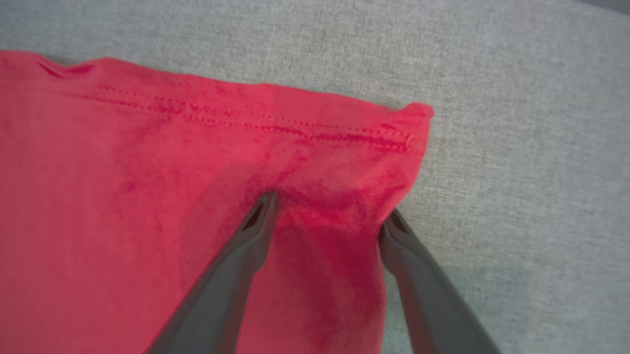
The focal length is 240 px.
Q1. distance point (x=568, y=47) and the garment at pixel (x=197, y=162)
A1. Approximately 155 mm.

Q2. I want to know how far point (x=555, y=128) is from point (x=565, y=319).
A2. My estimate is 78 mm.

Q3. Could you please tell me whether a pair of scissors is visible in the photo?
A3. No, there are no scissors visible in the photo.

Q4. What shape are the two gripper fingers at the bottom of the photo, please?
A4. They are long and narrow, tapering towards their tips.

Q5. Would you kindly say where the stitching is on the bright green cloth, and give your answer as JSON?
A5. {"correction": "The cloth is red, not bright green.", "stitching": "along the hem near its upper edge"}

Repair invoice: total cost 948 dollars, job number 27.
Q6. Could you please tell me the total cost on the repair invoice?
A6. The total cost on the repair invoice is 948 dollars.

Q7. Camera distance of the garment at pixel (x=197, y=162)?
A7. Looks like 97 mm.

